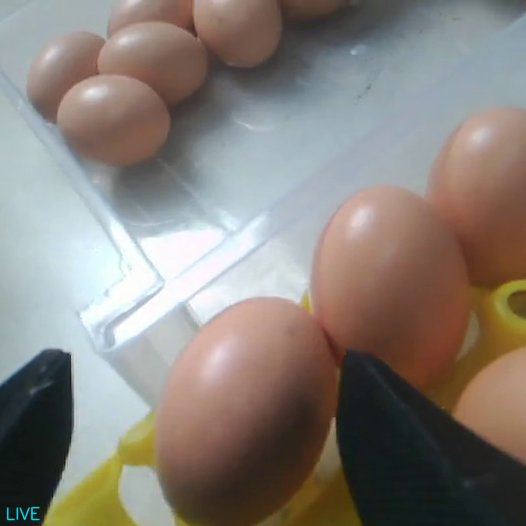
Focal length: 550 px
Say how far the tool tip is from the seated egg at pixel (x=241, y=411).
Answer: 0.9 centimetres
